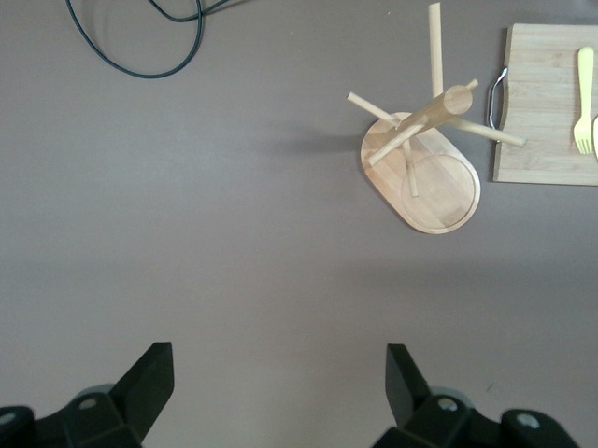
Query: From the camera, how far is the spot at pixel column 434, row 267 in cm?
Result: Maybe 60.8 centimetres.
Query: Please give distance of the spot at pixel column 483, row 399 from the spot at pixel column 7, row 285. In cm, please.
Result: 86.0 centimetres
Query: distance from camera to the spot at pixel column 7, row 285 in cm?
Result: I'd say 63.0 centimetres.
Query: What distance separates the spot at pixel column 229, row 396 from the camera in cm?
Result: Depth: 64.4 centimetres.
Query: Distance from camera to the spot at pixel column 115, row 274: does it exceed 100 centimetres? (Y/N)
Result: N.
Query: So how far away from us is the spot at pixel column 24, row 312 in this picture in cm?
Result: Estimated at 63.5 centimetres.
